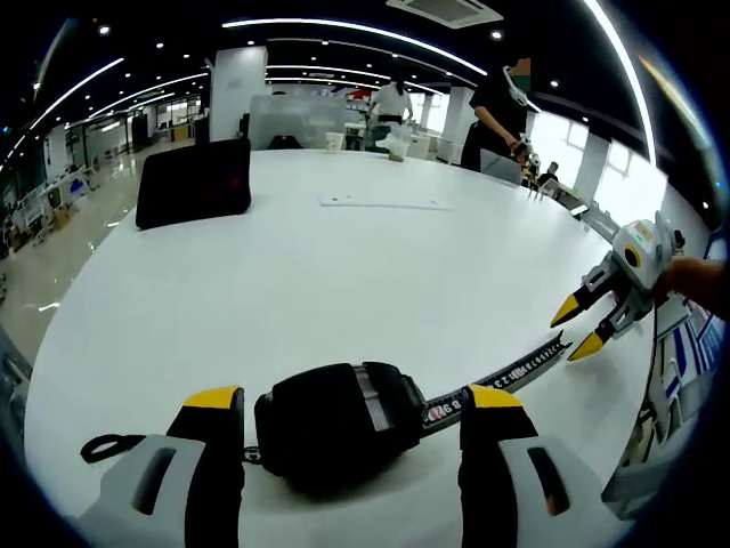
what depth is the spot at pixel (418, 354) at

approximately 20.9 centimetres

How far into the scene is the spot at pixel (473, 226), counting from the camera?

approximately 47.3 centimetres

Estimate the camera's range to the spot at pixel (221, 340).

approximately 18.9 centimetres

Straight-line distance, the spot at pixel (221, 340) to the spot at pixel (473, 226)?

approximately 50.0 centimetres

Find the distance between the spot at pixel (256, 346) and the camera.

approximately 19.3 centimetres

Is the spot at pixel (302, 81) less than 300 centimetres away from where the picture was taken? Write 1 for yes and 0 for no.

0

